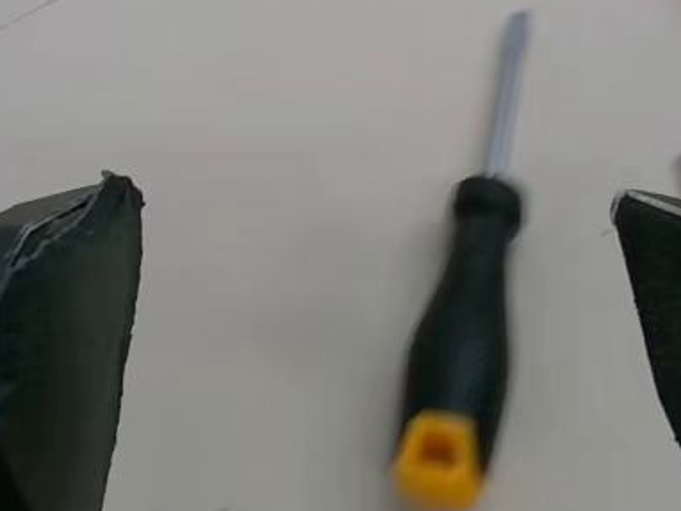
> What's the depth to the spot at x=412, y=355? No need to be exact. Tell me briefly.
It's 17 cm away.
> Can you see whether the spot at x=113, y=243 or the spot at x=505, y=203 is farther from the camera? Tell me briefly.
The spot at x=505, y=203 lies farther out.
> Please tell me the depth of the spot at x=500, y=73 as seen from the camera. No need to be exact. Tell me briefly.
The depth is 25 cm.
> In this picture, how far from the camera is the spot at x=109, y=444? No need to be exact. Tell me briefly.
The camera is 8 cm from the spot at x=109, y=444.
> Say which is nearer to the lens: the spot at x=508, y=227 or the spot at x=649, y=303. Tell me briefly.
The spot at x=649, y=303, it seems.
